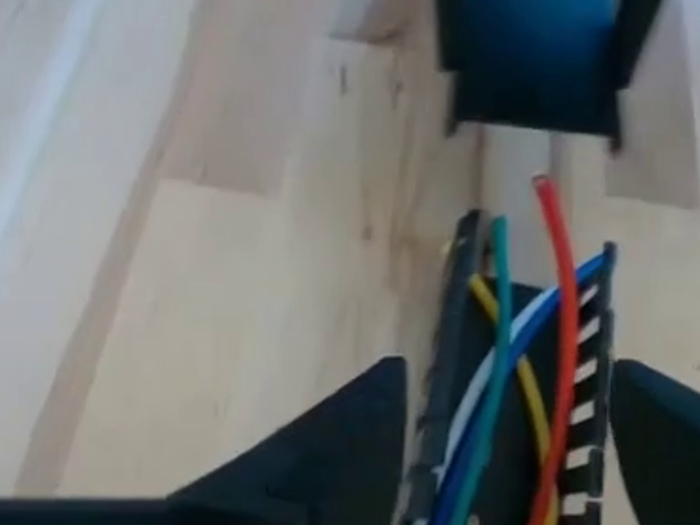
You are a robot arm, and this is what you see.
Input: does pixel x=664, y=145 exceed 610 mm in distance from the camera
Output: no
Input: Relative to the camera, is pixel x=392, y=63 farther off than pixel x=141, y=271?
Output: yes
Input: Is it the case that pixel x=512, y=52 is closer to the camera than pixel x=274, y=366?
Output: yes
Input: I need to know which is nearer the camera, pixel x=202, y=428 or pixel x=349, y=12.
Output: Out of pixel x=202, y=428 and pixel x=349, y=12, closest to the camera is pixel x=202, y=428.
Input: Using depth, how far is pixel x=141, y=271 from pixel x=274, y=366? [millimetres]
Output: The 3D distance between pixel x=141, y=271 and pixel x=274, y=366 comes to 57 mm.
Input: Can you measure pixel x=664, y=145 to pixel x=392, y=63? [millimetres]
Output: Straight-line distance, pixel x=664, y=145 to pixel x=392, y=63: 122 mm.
